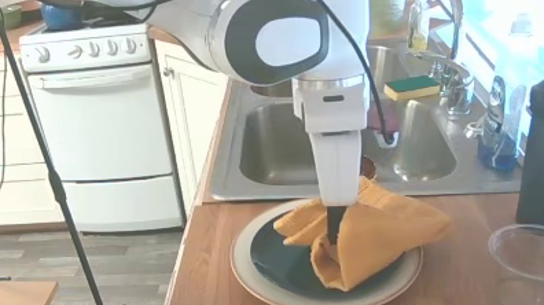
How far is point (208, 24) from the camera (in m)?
0.559
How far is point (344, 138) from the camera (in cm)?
55.2
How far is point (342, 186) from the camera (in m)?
0.559
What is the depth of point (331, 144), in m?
0.551
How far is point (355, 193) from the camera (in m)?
0.560
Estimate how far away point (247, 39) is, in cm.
50.8
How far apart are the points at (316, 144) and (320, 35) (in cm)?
10.9
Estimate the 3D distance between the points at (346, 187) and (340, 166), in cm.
2.4
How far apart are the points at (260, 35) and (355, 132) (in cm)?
14.1
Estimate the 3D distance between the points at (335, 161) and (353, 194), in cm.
4.1
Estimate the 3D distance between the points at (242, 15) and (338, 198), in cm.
20.9
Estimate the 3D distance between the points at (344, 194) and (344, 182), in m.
0.014
